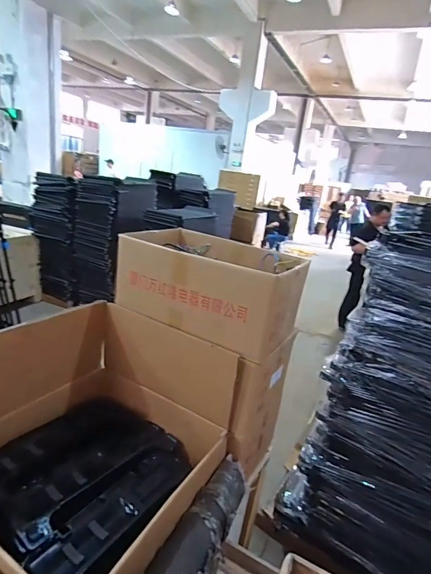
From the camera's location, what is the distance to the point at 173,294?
1.051 metres

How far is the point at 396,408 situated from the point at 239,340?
2.430 feet

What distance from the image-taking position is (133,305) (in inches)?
45.78

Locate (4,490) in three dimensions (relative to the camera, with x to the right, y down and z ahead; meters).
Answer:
(-0.492, 0.474, 0.815)

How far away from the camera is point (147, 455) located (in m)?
1.034

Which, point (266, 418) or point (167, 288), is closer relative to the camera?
point (167, 288)

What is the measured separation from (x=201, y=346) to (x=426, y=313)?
0.788 metres

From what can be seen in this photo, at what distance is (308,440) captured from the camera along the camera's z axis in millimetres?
1558

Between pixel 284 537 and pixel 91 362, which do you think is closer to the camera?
pixel 91 362

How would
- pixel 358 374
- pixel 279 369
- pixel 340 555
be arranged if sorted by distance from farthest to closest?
pixel 340 555 → pixel 358 374 → pixel 279 369

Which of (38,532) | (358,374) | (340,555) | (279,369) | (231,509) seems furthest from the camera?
(340,555)

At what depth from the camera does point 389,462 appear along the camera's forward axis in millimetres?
1353

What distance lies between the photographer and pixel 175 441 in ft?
3.818

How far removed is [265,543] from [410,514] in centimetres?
69.8

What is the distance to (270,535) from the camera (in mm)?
1683

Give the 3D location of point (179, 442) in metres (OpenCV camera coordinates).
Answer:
(-0.119, 0.518, 1.165)

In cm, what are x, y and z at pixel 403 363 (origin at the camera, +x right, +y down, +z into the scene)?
(67.1, 27.4, 124.8)

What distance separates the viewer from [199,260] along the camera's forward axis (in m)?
0.990

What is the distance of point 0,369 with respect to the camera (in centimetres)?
95.1

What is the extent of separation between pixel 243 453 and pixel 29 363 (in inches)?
27.26

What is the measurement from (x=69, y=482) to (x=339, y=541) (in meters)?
1.217

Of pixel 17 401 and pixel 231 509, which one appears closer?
pixel 231 509

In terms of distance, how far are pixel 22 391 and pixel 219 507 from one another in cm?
63.7
